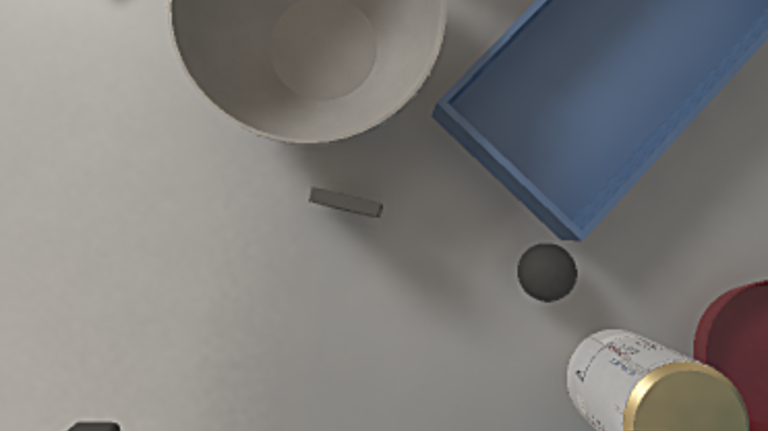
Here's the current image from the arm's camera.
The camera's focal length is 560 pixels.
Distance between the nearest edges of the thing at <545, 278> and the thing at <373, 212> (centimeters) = 11
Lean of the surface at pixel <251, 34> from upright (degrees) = 50
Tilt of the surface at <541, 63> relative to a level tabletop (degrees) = 0
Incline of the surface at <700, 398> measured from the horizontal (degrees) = 0
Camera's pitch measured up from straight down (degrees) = 1
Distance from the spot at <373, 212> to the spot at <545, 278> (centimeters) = 13
